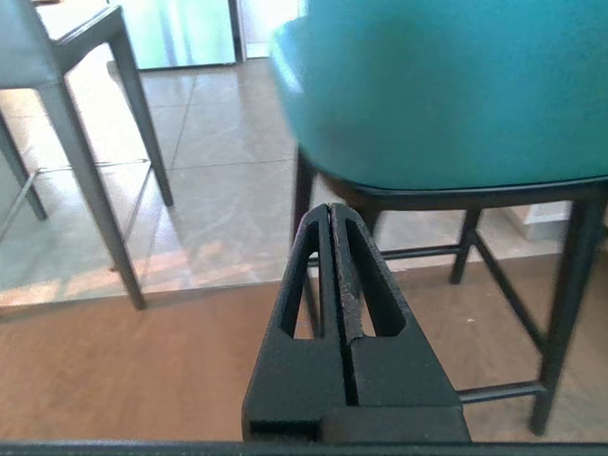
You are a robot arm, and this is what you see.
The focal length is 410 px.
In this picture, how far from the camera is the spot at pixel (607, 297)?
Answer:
Approximately 94.5 cm.
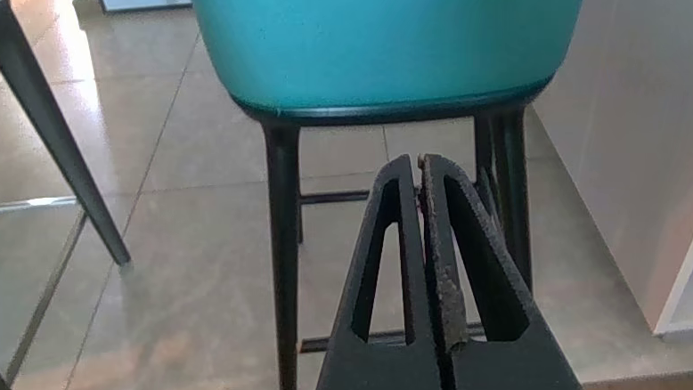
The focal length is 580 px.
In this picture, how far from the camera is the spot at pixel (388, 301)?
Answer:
Approximately 105.8 cm.
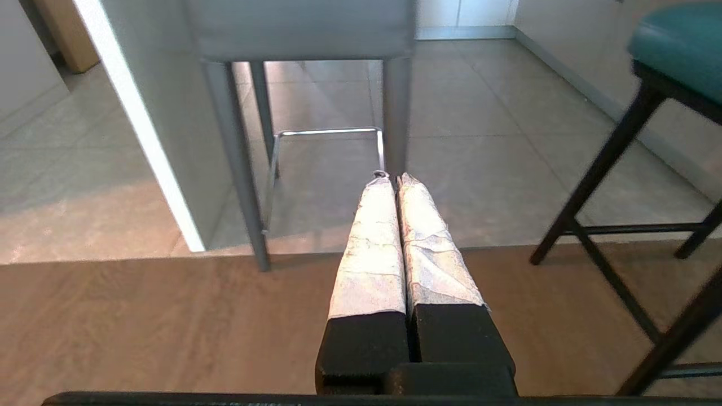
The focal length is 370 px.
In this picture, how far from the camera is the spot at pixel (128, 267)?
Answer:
Approximately 96.8 cm.
